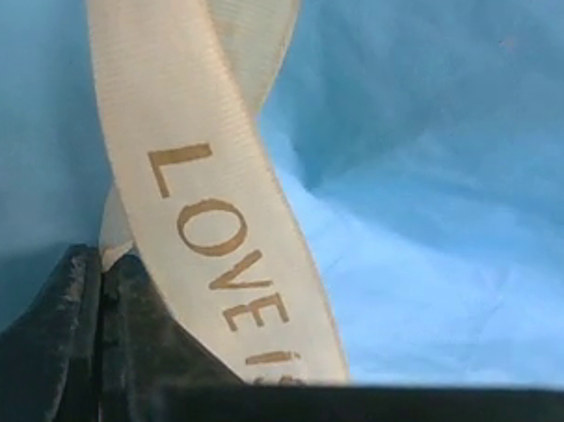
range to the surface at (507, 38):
0.15 meters
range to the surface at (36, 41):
0.13 meters
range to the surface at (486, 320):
0.16 meters
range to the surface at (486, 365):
0.16 meters
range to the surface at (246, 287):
0.13 meters
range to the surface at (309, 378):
0.14 meters
